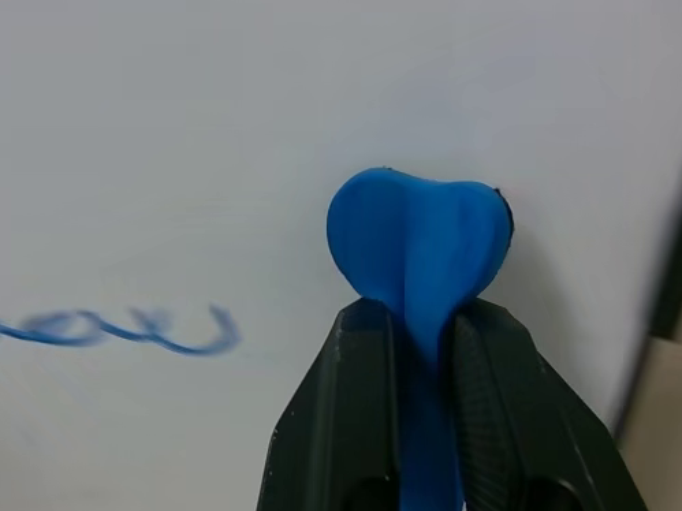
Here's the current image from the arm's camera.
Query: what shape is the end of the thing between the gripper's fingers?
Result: it's rounded with two lobes, a bit like a heart.
Query: Depth-wise, which is further back, the surface at (543, 362) or the surface at (192, 140)?
Result: surface at (192, 140)
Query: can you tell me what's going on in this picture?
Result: a dark gripper is holding something blue over a white surface with a blue squiggle drawn on it.
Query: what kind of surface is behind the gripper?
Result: a plain, smooth white surface
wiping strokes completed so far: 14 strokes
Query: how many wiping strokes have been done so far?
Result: 14 strokes have been done so far.
